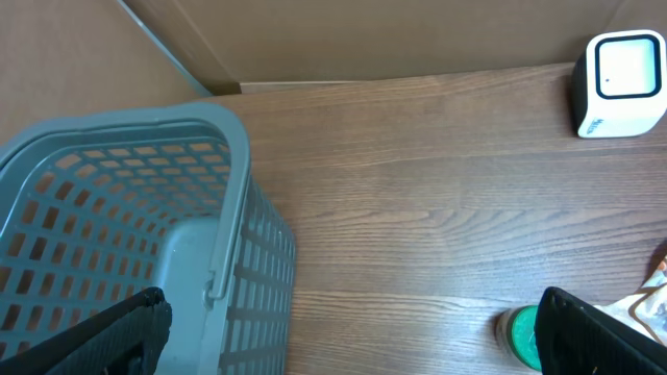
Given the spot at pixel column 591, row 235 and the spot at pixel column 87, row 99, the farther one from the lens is the spot at pixel column 87, row 99.
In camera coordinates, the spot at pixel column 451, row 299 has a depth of 45.9 centimeters.
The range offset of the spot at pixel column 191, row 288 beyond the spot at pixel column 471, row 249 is 7.3 centimeters.
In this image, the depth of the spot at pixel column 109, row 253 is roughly 45.2 centimeters.
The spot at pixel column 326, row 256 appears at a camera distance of 52.2 centimeters.
